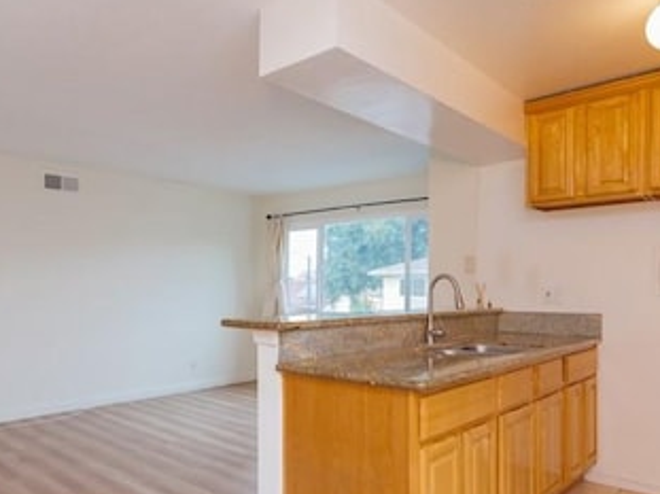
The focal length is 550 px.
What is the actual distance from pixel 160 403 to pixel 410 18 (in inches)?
174

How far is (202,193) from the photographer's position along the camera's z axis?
256 inches

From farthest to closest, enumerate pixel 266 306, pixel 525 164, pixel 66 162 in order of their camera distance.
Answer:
pixel 266 306 → pixel 66 162 → pixel 525 164

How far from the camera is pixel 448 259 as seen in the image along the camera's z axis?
14.1ft

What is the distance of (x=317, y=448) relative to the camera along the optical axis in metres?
2.13

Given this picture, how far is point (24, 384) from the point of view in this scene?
15.2ft

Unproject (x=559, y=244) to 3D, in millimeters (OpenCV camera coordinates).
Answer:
(1441, 10, 3834)

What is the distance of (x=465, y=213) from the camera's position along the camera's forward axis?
4213mm

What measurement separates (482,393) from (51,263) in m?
4.27

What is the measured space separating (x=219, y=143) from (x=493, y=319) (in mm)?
2512

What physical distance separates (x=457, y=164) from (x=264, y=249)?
3417 millimetres

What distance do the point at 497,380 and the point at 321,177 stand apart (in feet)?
13.0

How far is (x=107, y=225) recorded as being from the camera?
5450 mm

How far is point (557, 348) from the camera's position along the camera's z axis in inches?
118

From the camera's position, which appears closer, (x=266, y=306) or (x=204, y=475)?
(x=204, y=475)

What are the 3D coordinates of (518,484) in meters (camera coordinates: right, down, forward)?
(0.83, 1.08, 2.54)

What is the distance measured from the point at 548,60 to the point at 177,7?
1.92 meters

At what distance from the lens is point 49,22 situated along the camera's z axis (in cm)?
241

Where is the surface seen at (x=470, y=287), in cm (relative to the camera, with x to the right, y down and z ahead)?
(98, 32, 417)

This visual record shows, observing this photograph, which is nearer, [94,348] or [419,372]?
[419,372]

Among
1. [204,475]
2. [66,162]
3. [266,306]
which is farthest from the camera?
[266,306]

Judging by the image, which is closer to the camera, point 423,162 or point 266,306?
point 423,162

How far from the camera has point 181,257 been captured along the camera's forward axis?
6.20 meters
